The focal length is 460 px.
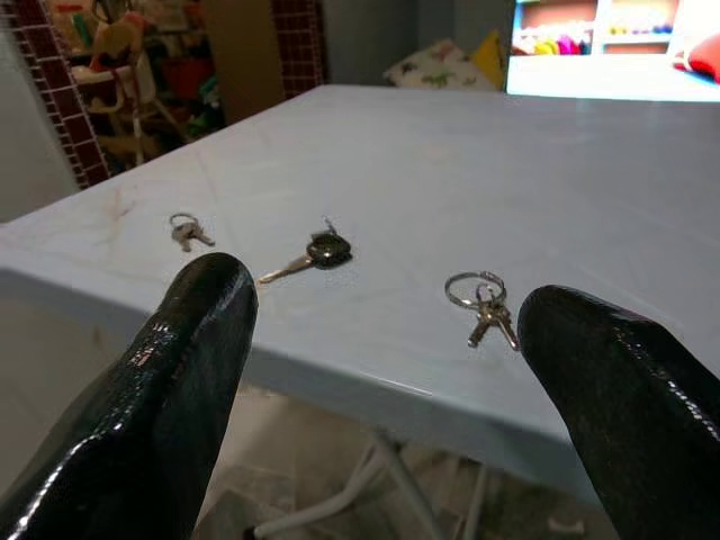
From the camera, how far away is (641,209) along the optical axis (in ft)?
1.403

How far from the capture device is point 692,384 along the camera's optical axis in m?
0.064

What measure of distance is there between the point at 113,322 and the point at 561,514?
89.5cm

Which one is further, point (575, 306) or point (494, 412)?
point (494, 412)

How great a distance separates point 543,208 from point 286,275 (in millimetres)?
257

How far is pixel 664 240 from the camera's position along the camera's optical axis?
1.242ft

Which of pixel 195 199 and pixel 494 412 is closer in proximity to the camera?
pixel 494 412

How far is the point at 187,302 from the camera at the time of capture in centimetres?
7.9

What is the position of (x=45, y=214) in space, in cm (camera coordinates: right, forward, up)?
(-37.0, 53.3, 6.1)

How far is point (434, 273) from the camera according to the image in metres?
0.362

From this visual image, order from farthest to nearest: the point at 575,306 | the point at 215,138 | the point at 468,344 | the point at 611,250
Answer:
the point at 215,138 > the point at 611,250 > the point at 468,344 > the point at 575,306

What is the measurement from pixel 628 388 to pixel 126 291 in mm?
388

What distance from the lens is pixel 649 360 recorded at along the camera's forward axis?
68 millimetres

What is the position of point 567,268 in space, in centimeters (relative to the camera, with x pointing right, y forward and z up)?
(15.8, 35.3, -0.2)

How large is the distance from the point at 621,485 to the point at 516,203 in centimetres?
41.7

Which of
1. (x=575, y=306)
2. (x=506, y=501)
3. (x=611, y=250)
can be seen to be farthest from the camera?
(x=506, y=501)

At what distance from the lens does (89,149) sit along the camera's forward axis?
0.928 meters

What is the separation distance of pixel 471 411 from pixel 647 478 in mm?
188

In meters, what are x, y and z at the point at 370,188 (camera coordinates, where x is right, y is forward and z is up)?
(0.009, 0.520, 0.088)

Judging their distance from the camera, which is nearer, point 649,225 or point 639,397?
point 639,397

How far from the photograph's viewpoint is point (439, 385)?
26.4 cm

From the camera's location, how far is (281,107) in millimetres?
915

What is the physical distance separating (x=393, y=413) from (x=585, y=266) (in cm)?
19.5
